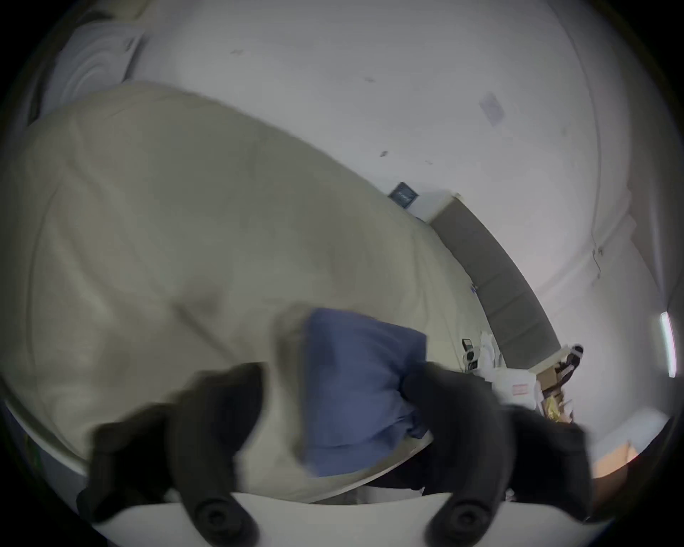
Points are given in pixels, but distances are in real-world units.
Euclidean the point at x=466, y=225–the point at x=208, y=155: 135cm.
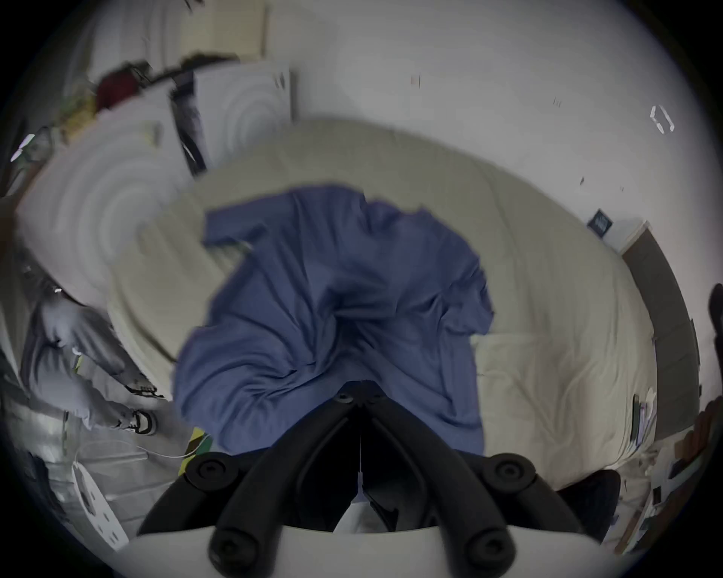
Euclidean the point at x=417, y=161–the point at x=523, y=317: 50cm.
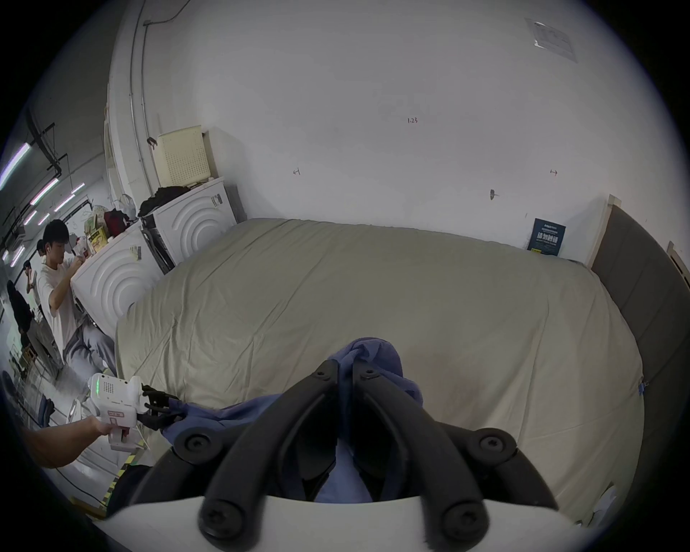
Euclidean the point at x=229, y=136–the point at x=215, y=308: 125cm.
